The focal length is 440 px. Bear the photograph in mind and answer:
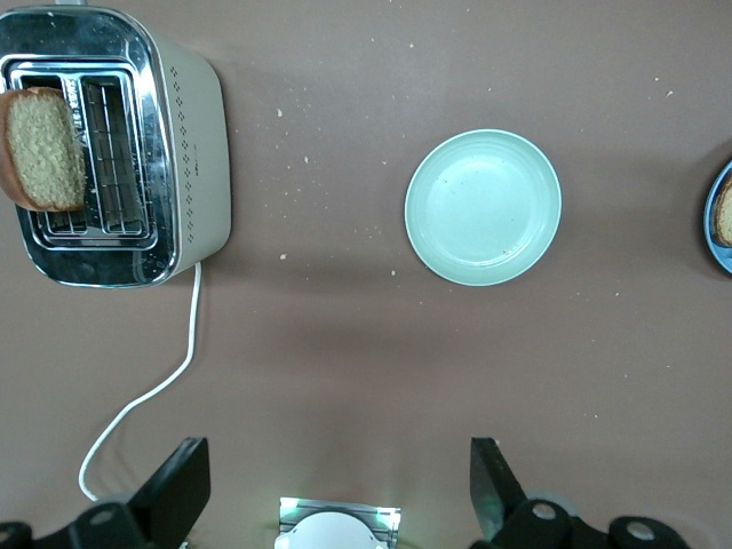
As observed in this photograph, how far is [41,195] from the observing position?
38.2 cm

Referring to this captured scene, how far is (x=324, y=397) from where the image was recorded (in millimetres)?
658

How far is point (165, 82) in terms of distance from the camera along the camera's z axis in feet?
1.288

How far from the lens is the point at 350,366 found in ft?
2.112

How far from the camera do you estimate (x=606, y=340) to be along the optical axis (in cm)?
62.6

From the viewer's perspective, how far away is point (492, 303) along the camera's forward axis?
0.615m

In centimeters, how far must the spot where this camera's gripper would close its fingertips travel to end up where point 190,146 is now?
37.8

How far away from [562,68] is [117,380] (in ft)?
2.443

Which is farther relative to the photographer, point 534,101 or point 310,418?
point 310,418

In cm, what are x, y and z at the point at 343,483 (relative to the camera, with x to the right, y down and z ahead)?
(-4.1, 32.2, 69.8)

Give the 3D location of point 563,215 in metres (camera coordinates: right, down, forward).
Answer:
(0.255, -0.084, 0.581)

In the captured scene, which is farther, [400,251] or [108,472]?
[108,472]

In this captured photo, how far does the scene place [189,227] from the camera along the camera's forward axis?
0.444 m

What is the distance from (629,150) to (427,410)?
44.6 cm

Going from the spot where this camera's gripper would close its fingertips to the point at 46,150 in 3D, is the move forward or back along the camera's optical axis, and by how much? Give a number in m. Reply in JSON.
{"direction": "forward", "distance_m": 0.220}

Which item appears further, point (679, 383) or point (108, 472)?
point (108, 472)

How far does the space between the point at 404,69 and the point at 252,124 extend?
201 millimetres

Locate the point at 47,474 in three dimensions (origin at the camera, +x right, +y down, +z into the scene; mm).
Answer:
(-517, 312, 705)

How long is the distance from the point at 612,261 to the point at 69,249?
64.0 cm

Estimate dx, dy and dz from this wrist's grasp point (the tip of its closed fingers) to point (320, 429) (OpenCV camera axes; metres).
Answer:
(-0.064, 0.166, 0.508)

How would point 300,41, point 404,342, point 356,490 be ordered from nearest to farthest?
point 300,41 → point 404,342 → point 356,490

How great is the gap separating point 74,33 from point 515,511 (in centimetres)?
46.6

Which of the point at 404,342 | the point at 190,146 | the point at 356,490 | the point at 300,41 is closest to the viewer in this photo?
the point at 190,146

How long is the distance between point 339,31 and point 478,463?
0.533 metres

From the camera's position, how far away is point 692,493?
691mm

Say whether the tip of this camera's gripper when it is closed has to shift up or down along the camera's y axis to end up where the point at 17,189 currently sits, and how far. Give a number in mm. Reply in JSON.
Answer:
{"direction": "up", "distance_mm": 137}

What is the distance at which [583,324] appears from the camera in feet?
2.034
